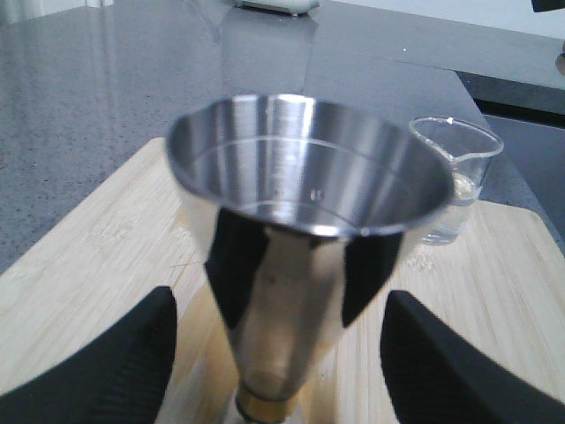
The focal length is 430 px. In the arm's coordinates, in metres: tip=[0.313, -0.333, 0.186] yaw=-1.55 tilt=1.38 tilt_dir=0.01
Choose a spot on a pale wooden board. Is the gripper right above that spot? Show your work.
Pale wooden board: at (495, 283)
Going straight down, the gripper lands at: (281, 318)
Error right in the image ≈ 0.118 m
Error up in the image ≈ 0.089 m
Image right, in the arm's axes = (cos(yaw), sin(yaw)) = (cos(-1.55), sin(-1.55)) = (0.021, -1.000)
Image up, in the arm's axes = (-sin(yaw), cos(yaw)) = (1.000, 0.021)
Move = error right × image right + error up × image up = 0.118 × (0.021, -1.000) + 0.089 × (1.000, 0.021) = (0.091, -0.116) m
Target = tip + move = (0.313, -0.333) + (0.091, -0.116) = (0.404, -0.449) m
Distance to move = √(0.091² + (-0.116)²) = 0.147 m
Lined up (within 0.02 m)? 0.147 ≥ 0.02, so no
